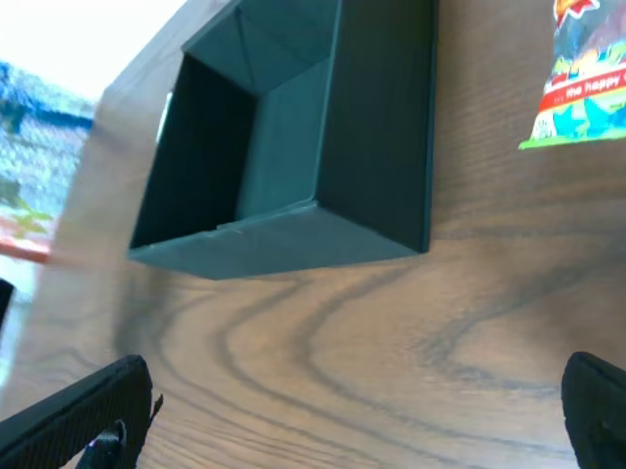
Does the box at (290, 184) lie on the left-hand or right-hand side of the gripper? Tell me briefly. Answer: Left for the box at (290, 184).
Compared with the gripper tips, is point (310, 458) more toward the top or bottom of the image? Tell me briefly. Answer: Point (310, 458) is nearer the bottom of the image than the gripper tips.
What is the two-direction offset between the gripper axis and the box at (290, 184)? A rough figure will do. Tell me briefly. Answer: Go 5 centimetres left and 3 centimetres down.
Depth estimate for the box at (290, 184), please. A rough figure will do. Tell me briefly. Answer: Roughly 32 centimetres from the viewpoint.
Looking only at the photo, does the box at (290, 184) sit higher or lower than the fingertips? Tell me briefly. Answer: In the photo, the box at (290, 184) appears higher than the fingertips.
